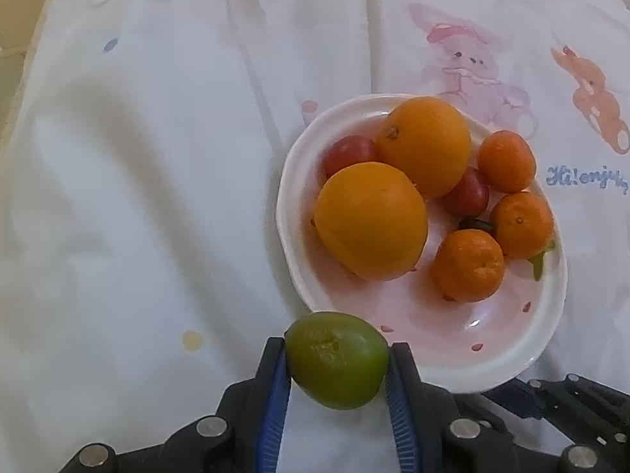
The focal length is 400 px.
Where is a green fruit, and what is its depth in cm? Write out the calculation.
Pixel: (335, 355)
Endpoints: (288, 361), (388, 361)
Apparent span = 388 - 288 = 100 px
True span: about 2.9 cm
Distance from the camera = focal length * true span / apparent span = 400 * 2.9 / 100 = 11.6 cm
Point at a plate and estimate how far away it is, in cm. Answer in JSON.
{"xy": [478, 346], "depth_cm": 22.3}
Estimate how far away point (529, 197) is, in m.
0.240
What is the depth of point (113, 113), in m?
0.186
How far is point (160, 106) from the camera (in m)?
0.195
